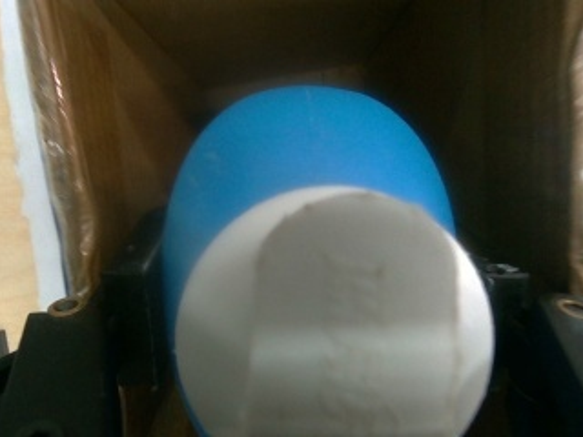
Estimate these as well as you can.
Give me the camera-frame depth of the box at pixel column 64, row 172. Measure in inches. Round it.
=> 3
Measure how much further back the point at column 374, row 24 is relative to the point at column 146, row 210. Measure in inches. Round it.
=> 3
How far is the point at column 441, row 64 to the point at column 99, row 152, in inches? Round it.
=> 4
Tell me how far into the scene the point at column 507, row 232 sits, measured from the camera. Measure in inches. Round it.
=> 3
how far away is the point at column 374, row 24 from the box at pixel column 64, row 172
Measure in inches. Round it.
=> 6
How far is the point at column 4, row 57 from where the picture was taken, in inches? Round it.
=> 9
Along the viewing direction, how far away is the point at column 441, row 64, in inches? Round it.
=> 5
